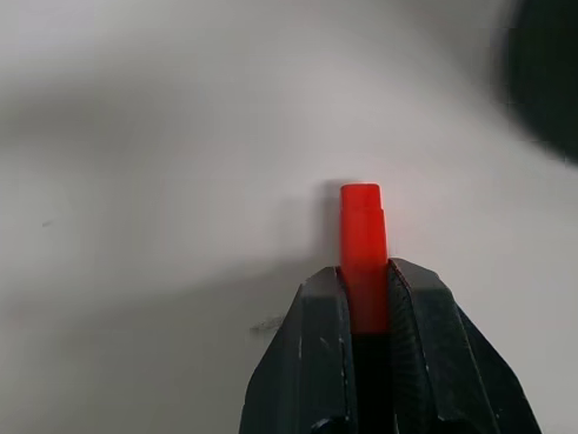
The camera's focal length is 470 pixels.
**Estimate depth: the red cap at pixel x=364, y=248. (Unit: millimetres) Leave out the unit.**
95

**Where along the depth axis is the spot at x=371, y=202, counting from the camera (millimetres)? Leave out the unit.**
102

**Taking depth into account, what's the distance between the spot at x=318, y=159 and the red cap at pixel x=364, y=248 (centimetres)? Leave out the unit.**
2.8

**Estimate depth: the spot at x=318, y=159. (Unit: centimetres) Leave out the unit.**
11.3

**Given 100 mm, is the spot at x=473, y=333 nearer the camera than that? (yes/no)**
yes

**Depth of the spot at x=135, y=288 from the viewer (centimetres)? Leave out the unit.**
10.6

